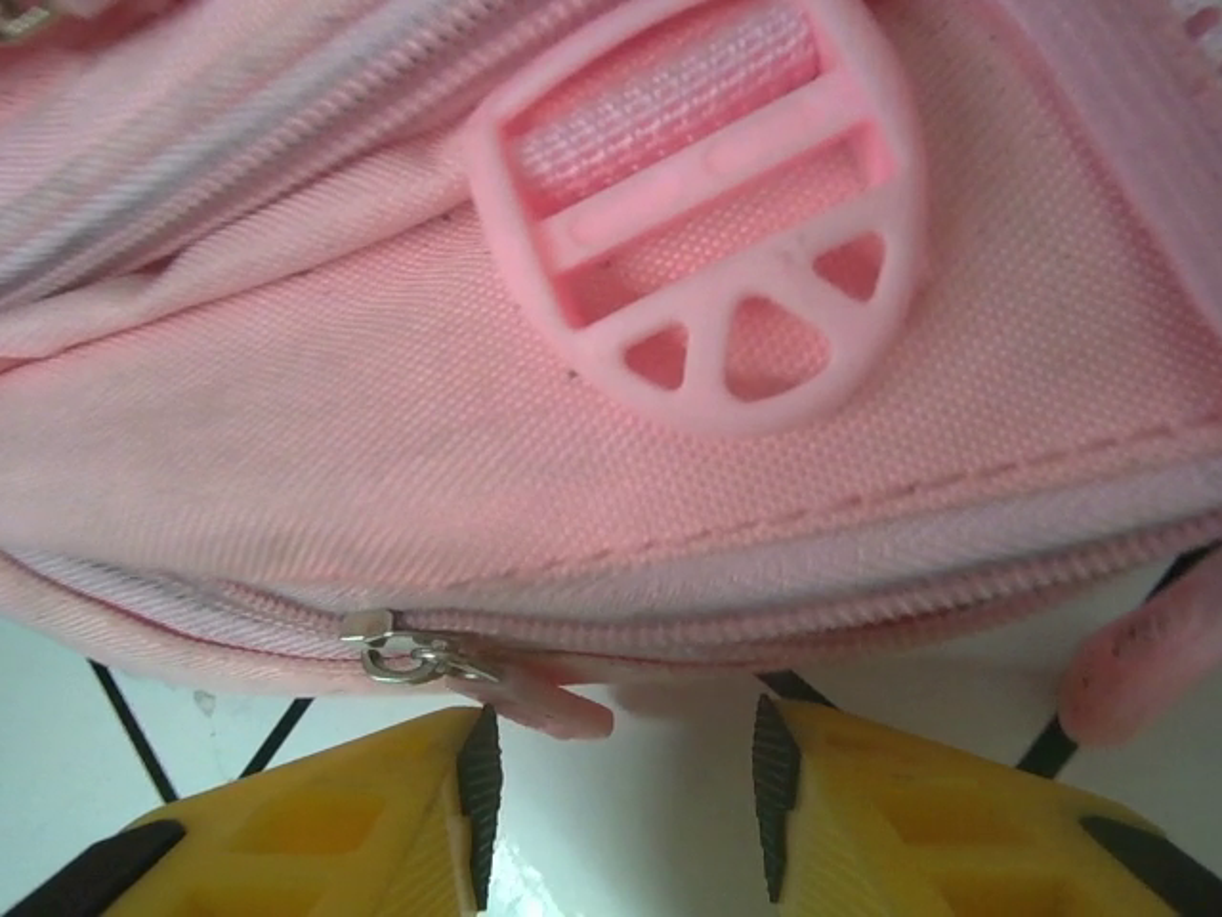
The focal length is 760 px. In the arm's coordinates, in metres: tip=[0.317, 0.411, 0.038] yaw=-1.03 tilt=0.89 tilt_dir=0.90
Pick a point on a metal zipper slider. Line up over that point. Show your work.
Metal zipper slider: pixel (447, 660)
Going straight down, the gripper lands at: (692, 744)
Gap right in the image ≈ -0.012 m
Gap up in the image ≈ 0.009 m
Image right, in the arm's axes = (cos(yaw), sin(yaw)) = (cos(-1.03), sin(-1.03)) = (0.515, -0.857)
Image up, in the arm's axes = (-sin(yaw), cos(yaw)) = (0.857, 0.515)
Move = gap right × image right + gap up × image up = -0.012 × (0.515, -0.857) + 0.009 × (0.857, 0.515) = (0.002, 0.015) m
Goal = tip + move = (0.317, 0.411) + (0.002, 0.015) = (0.319, 0.426) m
Length of the move = √(0.002² + 0.015²) = 0.015 m
Already lined up (within 0.02 m)? 0.015 < 0.02, so yes
